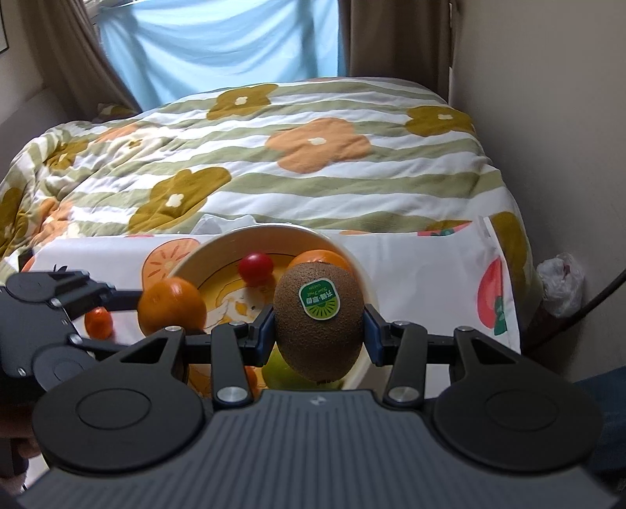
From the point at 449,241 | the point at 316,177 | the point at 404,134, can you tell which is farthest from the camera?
the point at 404,134

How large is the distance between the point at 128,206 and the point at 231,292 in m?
0.664

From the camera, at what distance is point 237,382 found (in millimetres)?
63

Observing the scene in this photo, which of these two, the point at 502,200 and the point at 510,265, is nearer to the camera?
the point at 510,265

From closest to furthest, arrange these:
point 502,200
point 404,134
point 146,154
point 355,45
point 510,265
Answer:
point 510,265 → point 502,200 → point 404,134 → point 146,154 → point 355,45

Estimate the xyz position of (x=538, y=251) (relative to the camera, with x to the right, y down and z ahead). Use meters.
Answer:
(0.660, 0.027, 0.687)

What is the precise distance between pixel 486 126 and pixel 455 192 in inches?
21.43

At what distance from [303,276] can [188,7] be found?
1607 mm

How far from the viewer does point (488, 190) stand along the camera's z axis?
56.8cm

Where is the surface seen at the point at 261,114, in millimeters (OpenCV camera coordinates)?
(-193, -442, 935)

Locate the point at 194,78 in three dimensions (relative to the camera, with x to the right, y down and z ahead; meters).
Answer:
(-0.663, -0.884, 1.306)

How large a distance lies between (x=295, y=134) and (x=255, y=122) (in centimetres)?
18.6

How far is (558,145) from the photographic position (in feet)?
1.759

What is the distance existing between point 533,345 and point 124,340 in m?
0.783

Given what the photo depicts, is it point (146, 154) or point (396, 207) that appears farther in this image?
point (146, 154)

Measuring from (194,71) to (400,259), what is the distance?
1541 millimetres

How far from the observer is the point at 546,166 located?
605mm

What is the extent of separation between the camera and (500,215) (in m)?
0.510

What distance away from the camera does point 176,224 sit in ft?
2.045

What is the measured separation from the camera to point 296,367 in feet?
0.404

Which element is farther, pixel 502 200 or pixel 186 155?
pixel 186 155

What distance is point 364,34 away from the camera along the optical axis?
3.397 feet

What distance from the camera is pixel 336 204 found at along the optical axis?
0.619 metres
